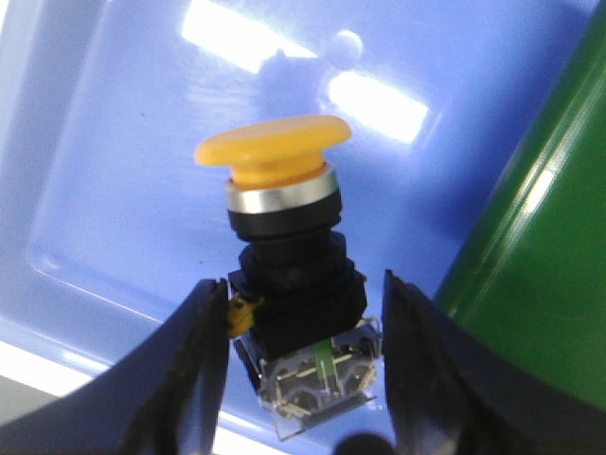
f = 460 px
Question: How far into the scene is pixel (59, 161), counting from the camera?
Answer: Approximately 234 millimeters.

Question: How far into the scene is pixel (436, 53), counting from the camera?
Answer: Approximately 219 millimeters.

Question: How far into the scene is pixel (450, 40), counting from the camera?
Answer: Approximately 216 millimeters.

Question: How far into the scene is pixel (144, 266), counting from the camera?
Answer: Approximately 250 millimeters.

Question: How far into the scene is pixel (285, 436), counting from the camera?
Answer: Approximately 132 millimeters.

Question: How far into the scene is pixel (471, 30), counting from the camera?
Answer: Approximately 214 millimeters.

